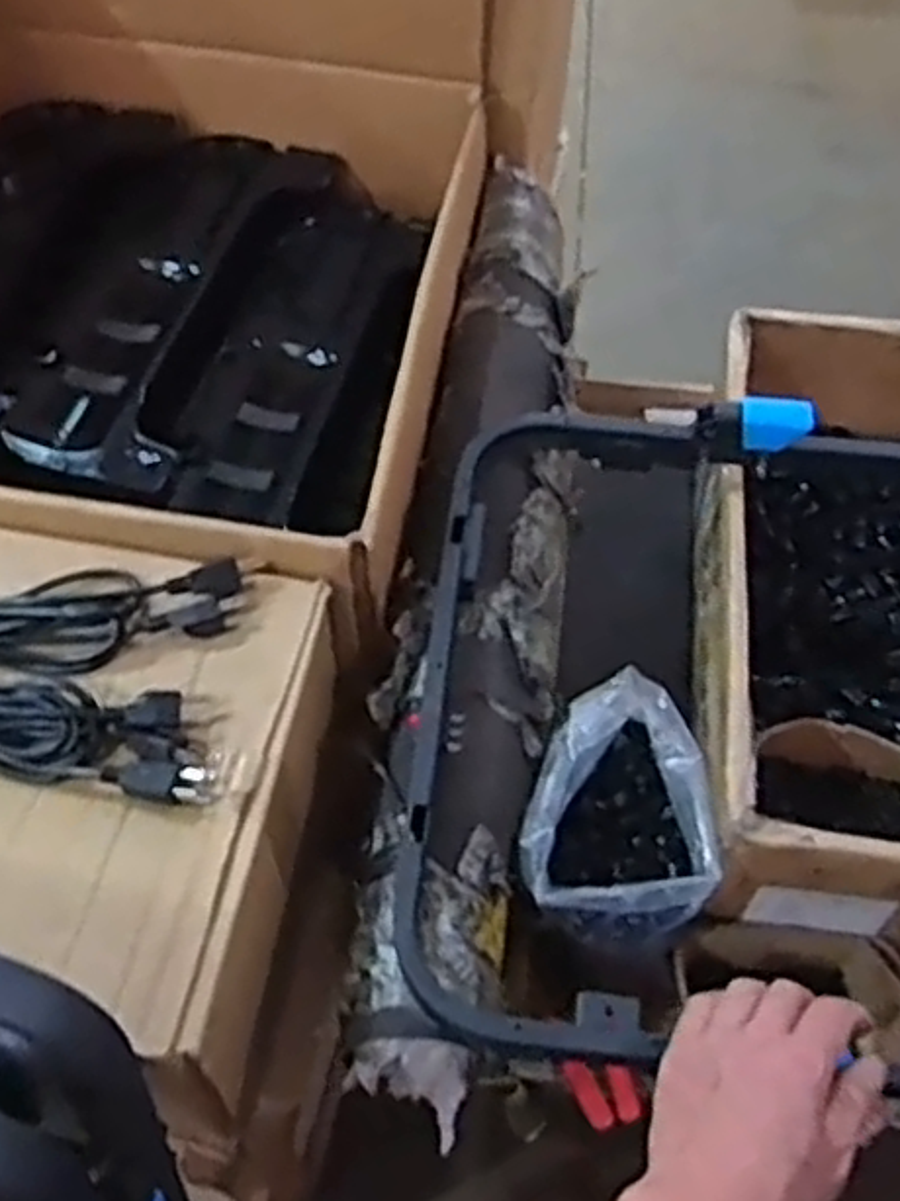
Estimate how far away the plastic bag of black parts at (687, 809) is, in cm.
87.8
